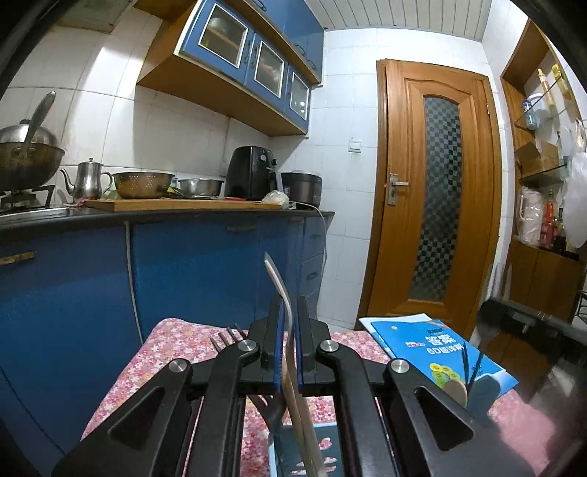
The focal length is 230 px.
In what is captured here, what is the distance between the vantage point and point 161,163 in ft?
2.78

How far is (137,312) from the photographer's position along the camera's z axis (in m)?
0.39

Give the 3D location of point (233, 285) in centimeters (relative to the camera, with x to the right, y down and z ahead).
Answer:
(-18.5, 12.8, 68.8)

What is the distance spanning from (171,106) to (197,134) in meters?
0.21

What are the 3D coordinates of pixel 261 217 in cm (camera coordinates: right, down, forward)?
(-10.8, -9.5, 76.3)

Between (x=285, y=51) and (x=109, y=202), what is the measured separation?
4.114ft

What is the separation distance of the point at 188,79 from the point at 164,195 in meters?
0.52

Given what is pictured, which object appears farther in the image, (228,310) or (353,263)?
(353,263)

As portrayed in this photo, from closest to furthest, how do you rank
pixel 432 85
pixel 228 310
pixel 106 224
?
pixel 106 224
pixel 228 310
pixel 432 85

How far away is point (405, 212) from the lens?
1.16m

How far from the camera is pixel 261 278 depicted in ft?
2.74

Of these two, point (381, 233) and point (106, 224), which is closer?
point (106, 224)

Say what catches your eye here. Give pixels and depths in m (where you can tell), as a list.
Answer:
- wooden door [437,197]: 1.103 m
- pink floral cloth [176,344]: 0.293 m
- pale wooden fork [277,283]
- blue box [329,448]
- dark metal fork [232,333]

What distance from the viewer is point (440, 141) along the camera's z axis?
1037 mm

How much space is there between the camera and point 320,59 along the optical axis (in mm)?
1240

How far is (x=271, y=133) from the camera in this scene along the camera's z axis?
4.792 ft

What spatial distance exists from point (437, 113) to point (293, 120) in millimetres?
920

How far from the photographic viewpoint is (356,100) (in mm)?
1269
